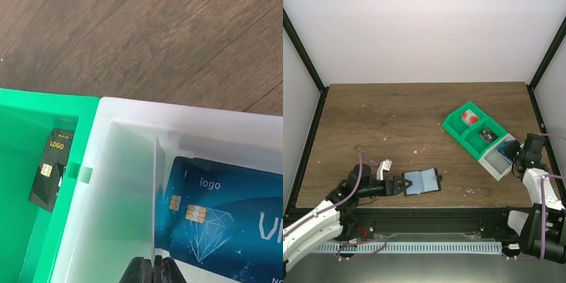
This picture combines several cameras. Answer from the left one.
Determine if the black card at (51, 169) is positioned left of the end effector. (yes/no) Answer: Yes
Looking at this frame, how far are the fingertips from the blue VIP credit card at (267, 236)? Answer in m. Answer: 0.07 metres, roughly.
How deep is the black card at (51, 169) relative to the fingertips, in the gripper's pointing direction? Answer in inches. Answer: 5 inches ahead.
